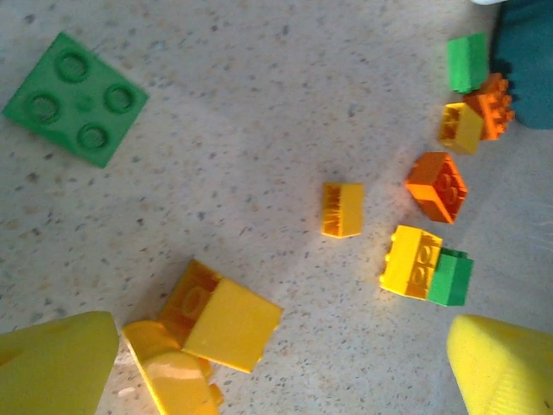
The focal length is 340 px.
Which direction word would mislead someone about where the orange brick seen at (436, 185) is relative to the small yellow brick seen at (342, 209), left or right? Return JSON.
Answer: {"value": "left"}
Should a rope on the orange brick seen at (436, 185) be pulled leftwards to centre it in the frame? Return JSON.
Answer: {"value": "yes"}
